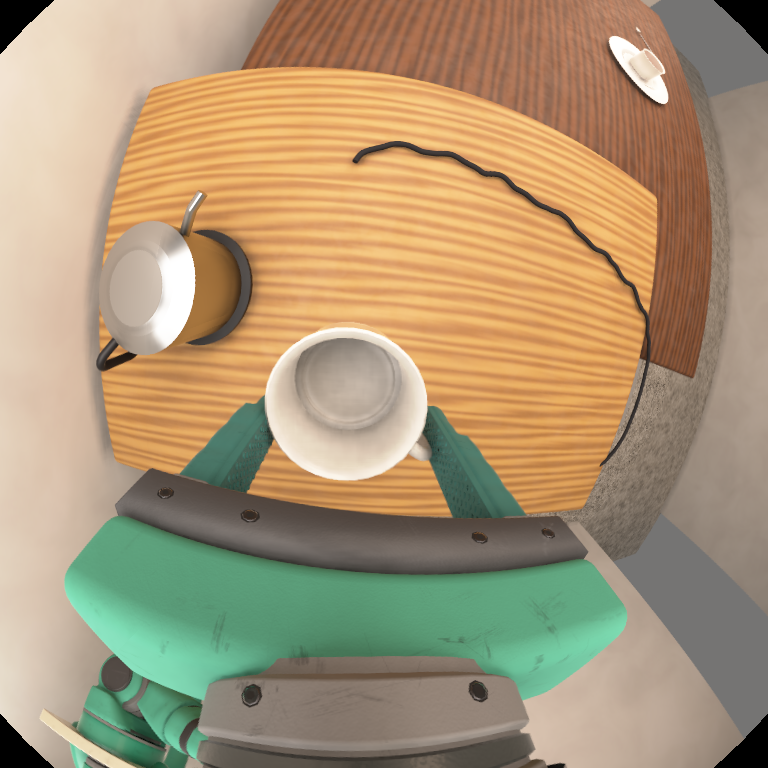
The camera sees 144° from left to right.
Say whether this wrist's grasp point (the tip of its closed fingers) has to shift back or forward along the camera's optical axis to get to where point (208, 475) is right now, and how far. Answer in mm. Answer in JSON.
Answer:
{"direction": "back", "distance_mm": 120}

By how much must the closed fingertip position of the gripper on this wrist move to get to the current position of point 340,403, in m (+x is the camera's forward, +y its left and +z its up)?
(-0.004, 0.010, 0.005)

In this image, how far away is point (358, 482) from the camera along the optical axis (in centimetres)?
64.6

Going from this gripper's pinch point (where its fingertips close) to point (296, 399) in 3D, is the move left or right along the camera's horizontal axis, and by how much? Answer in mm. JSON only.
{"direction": "left", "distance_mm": 37}

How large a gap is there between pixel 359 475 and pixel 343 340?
8.5cm

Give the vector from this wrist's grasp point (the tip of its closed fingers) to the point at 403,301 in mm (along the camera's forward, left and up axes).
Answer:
(339, -55, 170)

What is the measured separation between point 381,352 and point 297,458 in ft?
0.281

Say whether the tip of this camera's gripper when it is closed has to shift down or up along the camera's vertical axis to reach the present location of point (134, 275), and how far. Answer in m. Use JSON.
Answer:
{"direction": "up", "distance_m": 0.162}

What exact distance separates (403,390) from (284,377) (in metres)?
0.074

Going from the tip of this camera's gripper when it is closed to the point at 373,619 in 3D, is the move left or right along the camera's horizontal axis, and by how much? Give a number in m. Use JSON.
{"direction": "right", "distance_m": 0.017}

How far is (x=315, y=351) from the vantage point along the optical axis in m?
0.191

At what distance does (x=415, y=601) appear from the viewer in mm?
49

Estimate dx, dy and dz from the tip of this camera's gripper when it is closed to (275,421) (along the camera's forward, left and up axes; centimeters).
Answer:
(-6.2, 3.5, 0.0)

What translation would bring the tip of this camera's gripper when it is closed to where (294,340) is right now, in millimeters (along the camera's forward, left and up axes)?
(341, 148, 99)

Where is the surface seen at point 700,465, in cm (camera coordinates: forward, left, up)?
(168.1, -298.7, -76.9)

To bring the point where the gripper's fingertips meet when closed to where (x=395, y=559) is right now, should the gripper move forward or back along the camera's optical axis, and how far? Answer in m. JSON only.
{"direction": "back", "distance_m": 0.146}

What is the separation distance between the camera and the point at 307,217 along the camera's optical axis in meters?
0.485

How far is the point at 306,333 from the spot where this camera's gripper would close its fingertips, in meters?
0.378

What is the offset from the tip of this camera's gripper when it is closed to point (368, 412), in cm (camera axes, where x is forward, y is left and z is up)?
(0.0, -0.9, -0.1)

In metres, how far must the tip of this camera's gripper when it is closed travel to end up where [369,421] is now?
0.012
